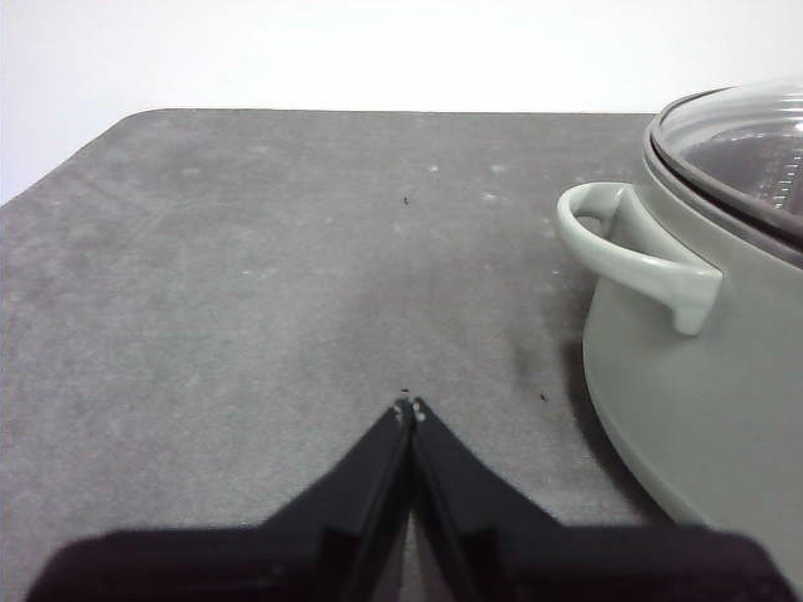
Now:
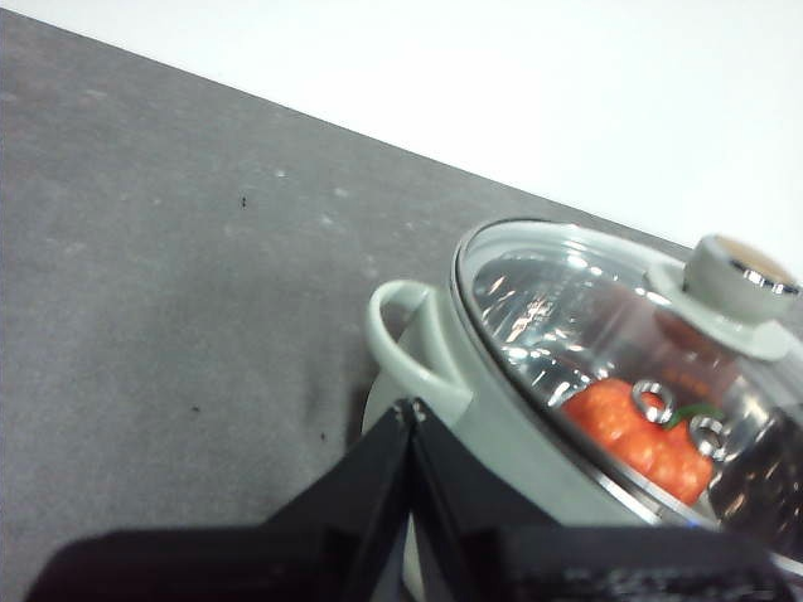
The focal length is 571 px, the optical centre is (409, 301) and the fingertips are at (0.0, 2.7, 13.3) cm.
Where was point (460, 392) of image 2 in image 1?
[704, 273]
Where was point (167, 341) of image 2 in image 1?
[363, 334]
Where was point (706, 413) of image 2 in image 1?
out of view
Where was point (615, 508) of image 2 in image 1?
out of view
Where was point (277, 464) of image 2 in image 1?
[501, 430]
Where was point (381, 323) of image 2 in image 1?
[578, 221]
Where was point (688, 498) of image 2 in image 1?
out of view
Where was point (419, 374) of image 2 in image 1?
[643, 262]
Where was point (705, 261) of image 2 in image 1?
out of view
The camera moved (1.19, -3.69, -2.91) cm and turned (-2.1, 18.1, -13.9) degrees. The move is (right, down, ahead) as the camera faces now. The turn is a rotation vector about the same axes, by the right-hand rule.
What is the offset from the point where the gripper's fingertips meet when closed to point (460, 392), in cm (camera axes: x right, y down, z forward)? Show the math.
In image 1: (704, 273)
Lens distortion: small
Corrected for the turn = (704, 273) rotated by (2.1, -18.1, 13.9) degrees = (504, 300)
Shift in y = 300 − 392 = -92 px
Pixels from centre = 300 − 301 = -1 px
Depth = (focal length × move down − pixels from centre × move ahead) ÷ shift = (571 × (-3.69) − (-1) × (-2.91)) ÷ (-92) = (-2106.99 − 2.91) ÷ (-92) = -2109.9 ÷ (-92) = 22.9 cm
Right of the camera = (x − centre x) × depth ÷ focal length = (460 − 409) × 22.9 ÷ 571 = 2.0 cm
Down from the camera = (y − centre y) × depth ÷ focal length = (392 − 301) × 22.9 ÷ 571 = 3.6 cm
Offset = (right, down, depth) − fingertips = (2.0, 3.6, 22.9) − (0.0, 2.7, 13.3) = (2.0, 0.9, 9.6) cm
If I closed now, would that point be between the fingertips? no
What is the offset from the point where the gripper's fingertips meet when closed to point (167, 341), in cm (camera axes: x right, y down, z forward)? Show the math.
In image 1: (363, 334)
Lens distortion: small
Corrected for the turn = (363, 334) rotated by (2.1, -18.1, 13.9) degrees = (167, 279)
Shift in y = 279 − 341 = -62 px
Pixels from centre = 279 − 301 = -22 px
Depth = (focal length × move down − pixels from centre × move ahead) ÷ shift = (571 × (-3.69) − (-22) × (-2.91)) ÷ (-62) = (-2106.99 − 64.02) ÷ (-62) = -2171.01 ÷ (-62) = 35.0 cm
Right of the camera = (x − centre x) × depth ÷ focal length = (167 − 409) × 35.0 ÷ 571 = -14.8 cm
Down from the camera = (y − centre y) × depth ÷ focal length = (341 − 301) × 35.0 ÷ 571 = 2.5 cm
Offset = (right, down, depth) − fingertips = (-14.8, 2.5, 35.0) − (0.0, 2.7, 13.3) = (-14.8, -0.2, 21.7) cm
If I closed now, would that point be between the fingertips? no
